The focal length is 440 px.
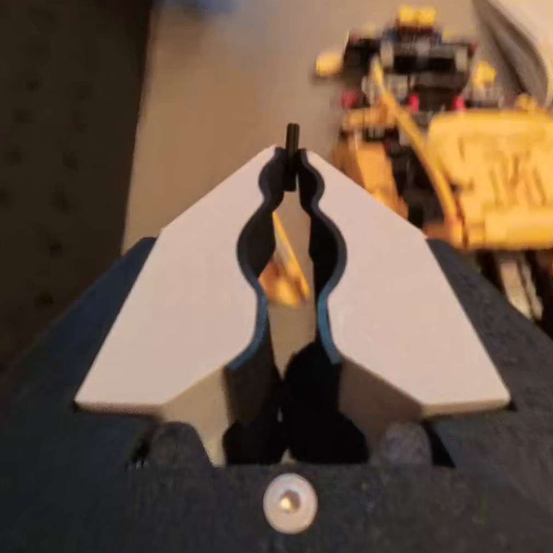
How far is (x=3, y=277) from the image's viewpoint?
18.8cm

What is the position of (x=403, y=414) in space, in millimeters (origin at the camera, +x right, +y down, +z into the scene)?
(19, 19, 68)

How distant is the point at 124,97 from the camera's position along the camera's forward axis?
224 millimetres

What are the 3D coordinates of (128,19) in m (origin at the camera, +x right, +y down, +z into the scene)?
(-0.084, -0.150, 0.234)

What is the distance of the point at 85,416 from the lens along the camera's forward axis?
2.71 inches

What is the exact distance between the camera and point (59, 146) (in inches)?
8.10

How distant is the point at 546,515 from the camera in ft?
0.174

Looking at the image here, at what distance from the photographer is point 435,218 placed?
201 mm

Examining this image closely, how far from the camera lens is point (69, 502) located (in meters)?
0.057

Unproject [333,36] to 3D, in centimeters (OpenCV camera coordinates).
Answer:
(3.9, -16.4, 26.9)

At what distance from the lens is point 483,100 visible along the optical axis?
236 mm

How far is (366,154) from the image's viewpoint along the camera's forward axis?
20.4cm
